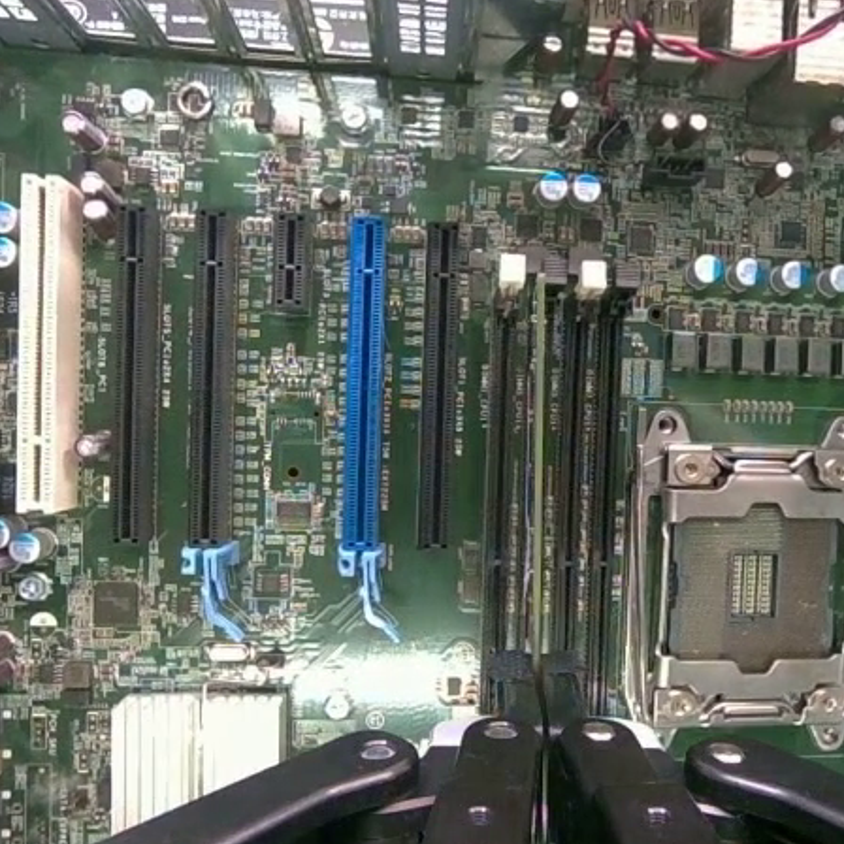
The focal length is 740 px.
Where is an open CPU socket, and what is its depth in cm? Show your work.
Pixel: (750, 575)
Opposite edges: (751, 725), (763, 446)
Apparent span = √((763 - 751)² + (725 - 446)²) = 279 px
Real span ≈ 8.4 cm
Distance from the camera = focal length × real span / apparent span = 740 × 8.4 / 279 = 22.3 cm
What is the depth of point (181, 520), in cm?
20.6
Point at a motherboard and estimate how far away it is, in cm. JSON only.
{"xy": [277, 607], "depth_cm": 21.0}
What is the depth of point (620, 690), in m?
0.220
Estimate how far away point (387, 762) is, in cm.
9.8
